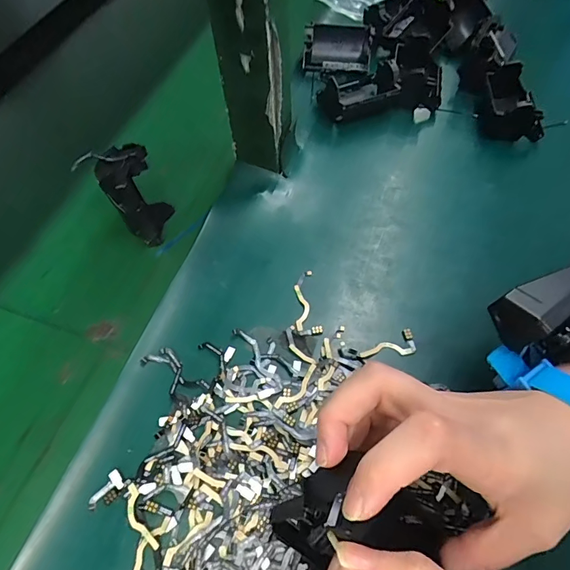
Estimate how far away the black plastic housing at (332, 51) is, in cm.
44.5
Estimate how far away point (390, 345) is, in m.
0.28
